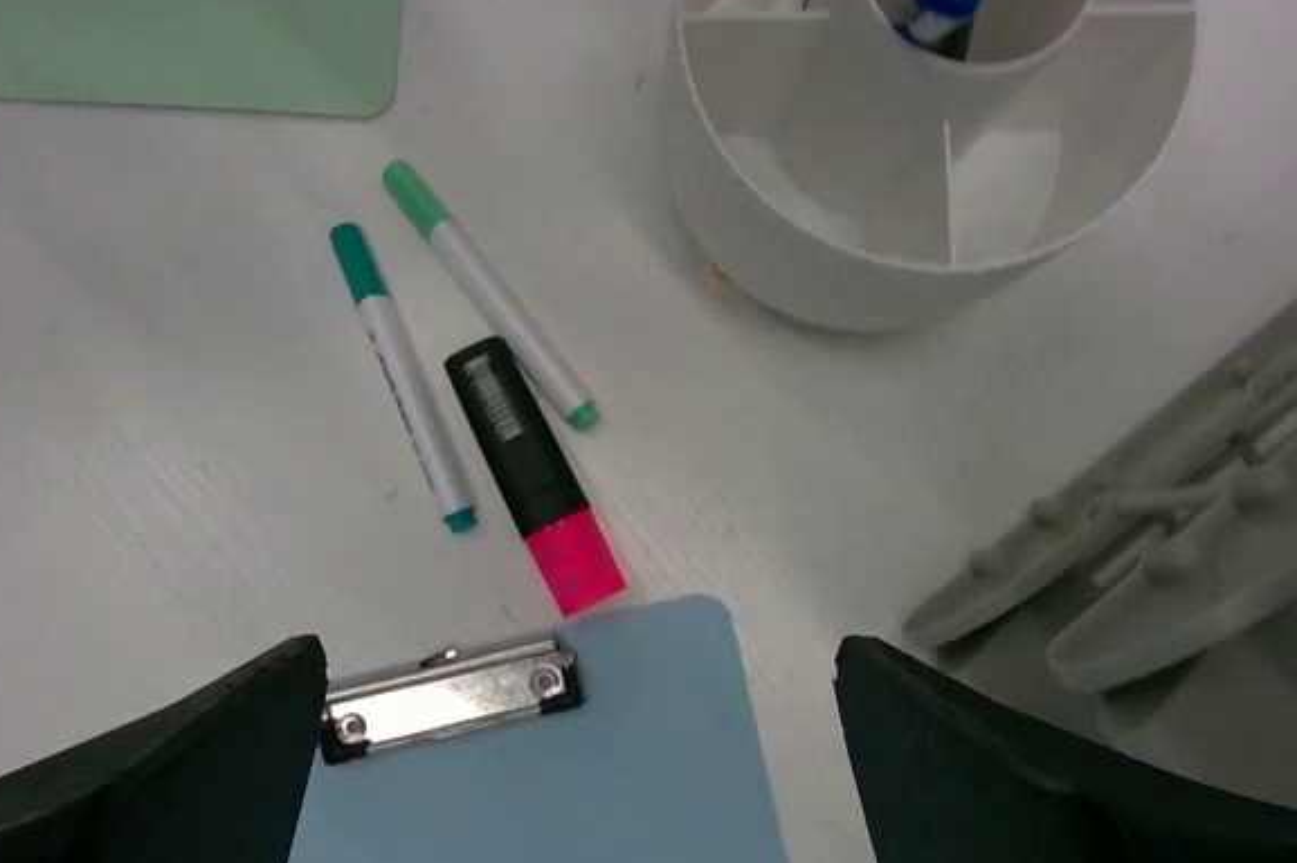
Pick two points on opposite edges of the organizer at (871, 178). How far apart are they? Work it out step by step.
Physical span ≈ 14.1 cm
Opposite edges: (664, 152), (1161, 152)
Span in the image = 1161 - 664 = 497 px
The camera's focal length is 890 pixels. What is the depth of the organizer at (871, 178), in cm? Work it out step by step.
Depth = focal length * physical span / span in the image = 890 * 14.1 / 497 = 25.2 cm
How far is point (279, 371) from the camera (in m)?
0.33
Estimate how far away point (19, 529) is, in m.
0.33
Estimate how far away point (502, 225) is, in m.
0.34
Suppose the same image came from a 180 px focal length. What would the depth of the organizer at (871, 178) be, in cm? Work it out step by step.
Depth = focal length * physical span / span in the image = 180 * 14.1 / 497 = 5.1 cm
